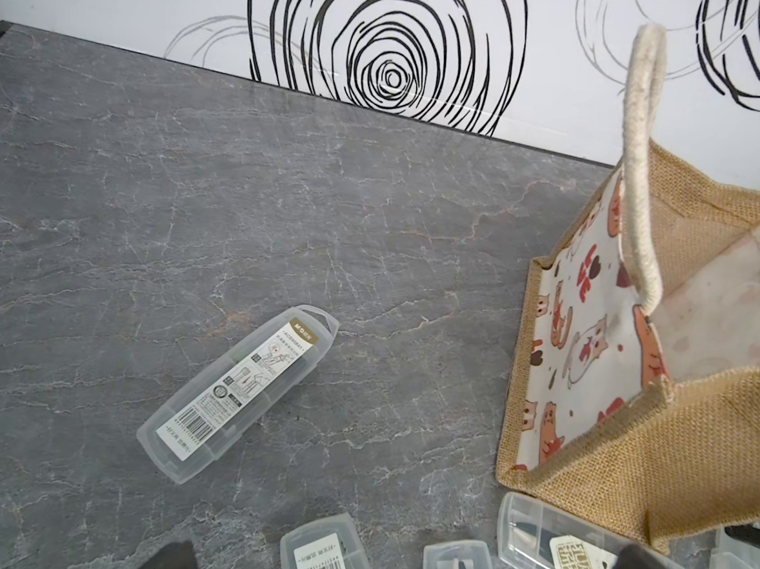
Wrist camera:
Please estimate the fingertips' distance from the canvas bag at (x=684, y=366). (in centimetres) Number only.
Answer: 33.8
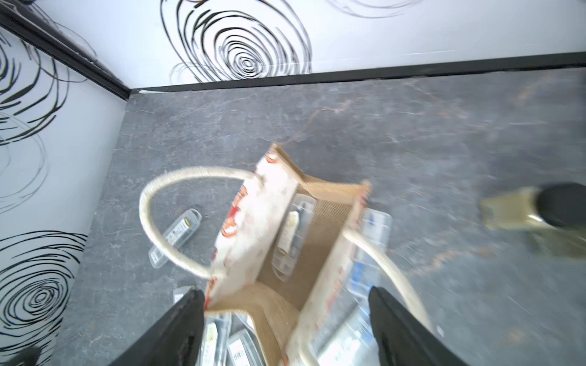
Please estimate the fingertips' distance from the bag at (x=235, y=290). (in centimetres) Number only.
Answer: 22.8
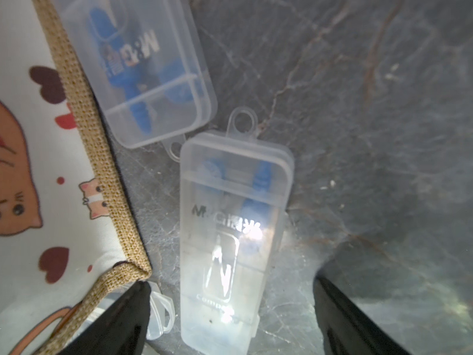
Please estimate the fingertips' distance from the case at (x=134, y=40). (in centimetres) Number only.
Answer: 11.0
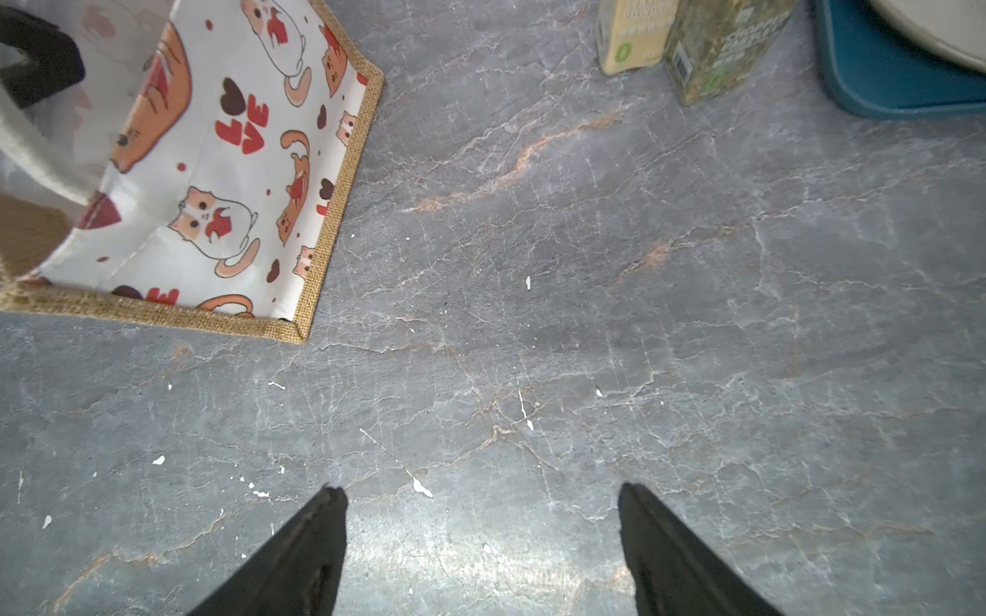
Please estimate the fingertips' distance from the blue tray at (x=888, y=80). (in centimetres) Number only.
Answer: 32.6
